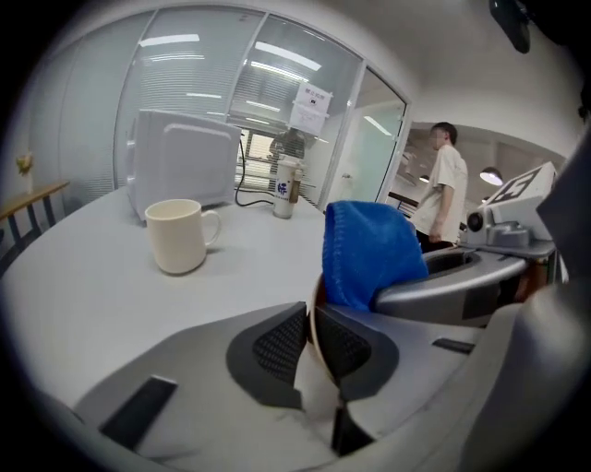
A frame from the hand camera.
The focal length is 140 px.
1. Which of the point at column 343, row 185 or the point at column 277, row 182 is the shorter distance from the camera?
The point at column 277, row 182.
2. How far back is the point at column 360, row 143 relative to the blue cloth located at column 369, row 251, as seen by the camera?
1465 mm.
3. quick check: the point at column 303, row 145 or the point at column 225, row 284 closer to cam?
The point at column 225, row 284.
